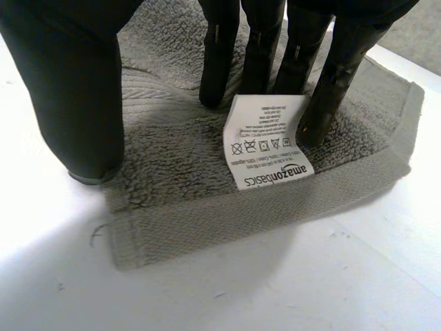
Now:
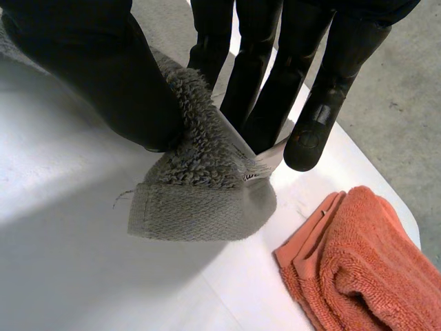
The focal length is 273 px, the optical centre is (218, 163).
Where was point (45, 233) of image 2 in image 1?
[252, 314]
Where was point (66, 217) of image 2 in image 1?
[266, 279]
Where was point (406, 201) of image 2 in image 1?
out of view
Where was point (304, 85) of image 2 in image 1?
[394, 53]
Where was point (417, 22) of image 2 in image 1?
out of view
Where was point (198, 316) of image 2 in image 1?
out of view
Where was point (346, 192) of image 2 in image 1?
out of view
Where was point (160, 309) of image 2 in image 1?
out of view
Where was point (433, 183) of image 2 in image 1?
out of view
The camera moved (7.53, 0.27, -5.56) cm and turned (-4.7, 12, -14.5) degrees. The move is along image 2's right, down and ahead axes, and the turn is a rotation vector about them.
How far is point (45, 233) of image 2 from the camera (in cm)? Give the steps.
Match in image 1: (252, 314)
Lens distortion: small
Without the rotation = (252, 314) rotated by (4.7, -12, 14.5) degrees = (160, 284)
Shift in x = 160 - 45 = 115 px
Pixels from centre = 160 - 218 = -58 px
Depth = (focal length * move right - pixels from centre * move ahead) / shift = (273 * 7.53 - (-58) * (-5.56)) / 115 = (2055.69 - 322.48) / 115 = 1733.21 / 115 = 15.1 cm
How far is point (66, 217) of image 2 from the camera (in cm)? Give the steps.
Match in image 1: (266, 279)
Lens distortion: small
Without the rotation = (266, 279) rotated by (4.7, -12, 14.5) degrees = (182, 254)
Shift in x = 182 - 66 = 116 px
Pixels from centre = 182 - 218 = -36 px
Depth = (focal length * move right - pixels from centre * move ahead) / shift = (273 * 7.53 - (-36) * (-5.56)) / 116 = (2055.69 - 200.16) / 116 = 1855.53 / 116 = 16.0 cm
